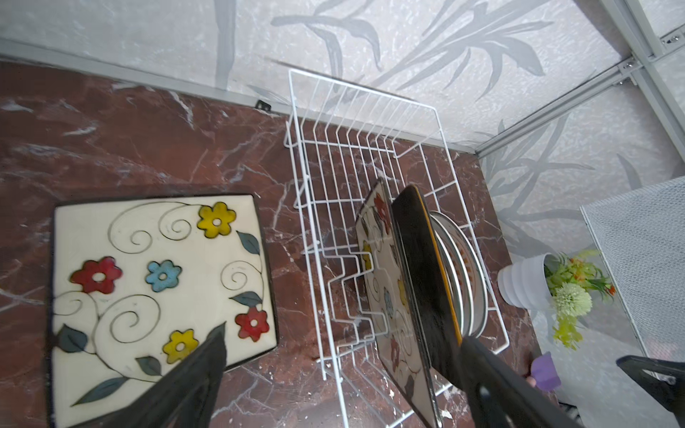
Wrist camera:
Tell me whether the outermost square plate at (400, 341) is left or right of the end effector.
Answer:
Right, no doubt.
Distance, please: fingertips to the cream flowered square plate at (160, 266).
Answer:
About 295 mm.
Approach-axis distance from fingertips to the outermost square plate at (400, 341), please.
Answer:
Around 126 mm to go.
